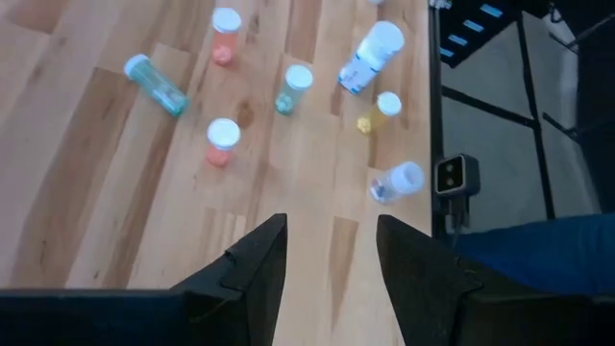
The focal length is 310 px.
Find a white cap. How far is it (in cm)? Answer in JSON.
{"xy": [223, 130], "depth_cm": 26.9}
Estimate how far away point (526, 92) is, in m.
2.067
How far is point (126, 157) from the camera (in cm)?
29.3
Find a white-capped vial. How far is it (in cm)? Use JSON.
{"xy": [298, 78], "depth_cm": 31.3}
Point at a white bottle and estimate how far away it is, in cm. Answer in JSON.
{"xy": [382, 42], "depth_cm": 34.2}
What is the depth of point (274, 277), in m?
0.082
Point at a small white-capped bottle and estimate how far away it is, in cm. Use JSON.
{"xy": [400, 183], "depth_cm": 32.4}
